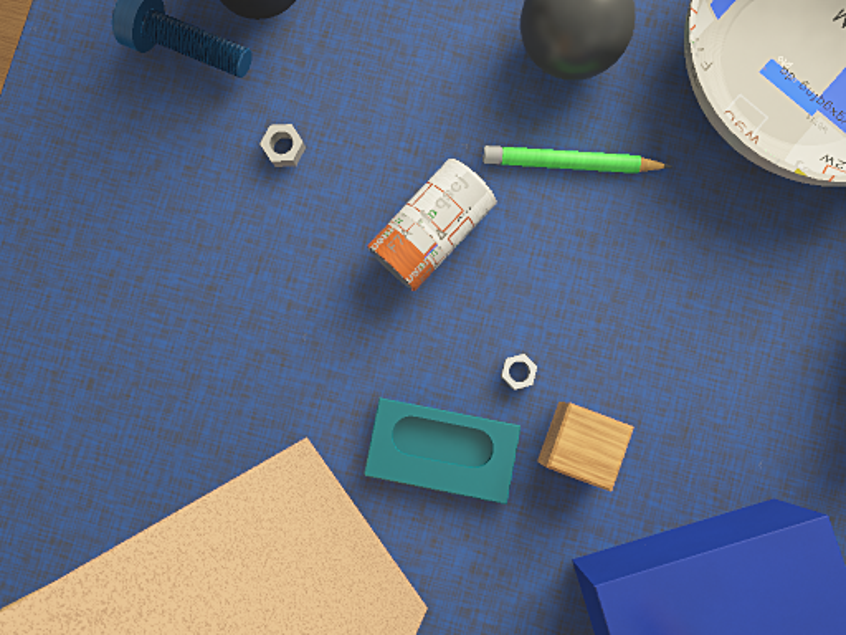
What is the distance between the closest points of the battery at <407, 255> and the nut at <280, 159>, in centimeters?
6.1
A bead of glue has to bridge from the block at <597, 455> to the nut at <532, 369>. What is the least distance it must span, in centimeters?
1.7
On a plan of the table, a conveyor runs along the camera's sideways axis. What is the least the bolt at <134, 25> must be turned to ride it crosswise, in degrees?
63
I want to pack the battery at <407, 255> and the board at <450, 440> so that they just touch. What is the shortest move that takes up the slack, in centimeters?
5.6
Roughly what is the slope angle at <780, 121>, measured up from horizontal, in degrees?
0
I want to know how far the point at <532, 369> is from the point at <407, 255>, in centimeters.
8.6
